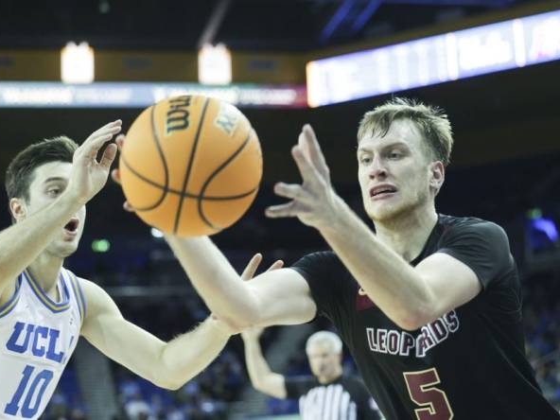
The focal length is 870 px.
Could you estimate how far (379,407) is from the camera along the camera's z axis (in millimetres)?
3846

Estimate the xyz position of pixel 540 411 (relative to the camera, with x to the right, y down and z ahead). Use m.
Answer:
(1.03, 0.80, 3.43)

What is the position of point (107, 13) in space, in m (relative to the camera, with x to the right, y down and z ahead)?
(-3.71, -4.22, 18.62)

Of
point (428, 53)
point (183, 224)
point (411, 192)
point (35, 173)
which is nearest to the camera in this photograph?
point (183, 224)

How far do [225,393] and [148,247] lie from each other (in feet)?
18.2

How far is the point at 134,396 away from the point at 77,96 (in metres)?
7.01

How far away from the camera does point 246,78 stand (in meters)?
18.3

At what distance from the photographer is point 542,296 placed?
22881mm

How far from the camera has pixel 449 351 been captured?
3.43 metres

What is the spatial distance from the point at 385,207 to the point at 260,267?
19981 mm

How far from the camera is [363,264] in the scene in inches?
111

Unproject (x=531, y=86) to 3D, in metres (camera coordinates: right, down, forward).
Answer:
(5.32, -2.62, 18.47)

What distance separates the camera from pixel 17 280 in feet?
13.8

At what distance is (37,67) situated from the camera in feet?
58.3

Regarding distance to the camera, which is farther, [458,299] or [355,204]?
[355,204]

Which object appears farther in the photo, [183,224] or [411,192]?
[411,192]

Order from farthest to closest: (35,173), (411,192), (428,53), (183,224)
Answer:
(428,53), (35,173), (411,192), (183,224)

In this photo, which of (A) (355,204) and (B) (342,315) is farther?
(A) (355,204)

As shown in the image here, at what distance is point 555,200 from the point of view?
74.3 ft

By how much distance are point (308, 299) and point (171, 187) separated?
1039 millimetres

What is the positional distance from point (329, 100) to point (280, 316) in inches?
571

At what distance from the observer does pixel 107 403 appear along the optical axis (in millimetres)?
21286

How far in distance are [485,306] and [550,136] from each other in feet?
62.0
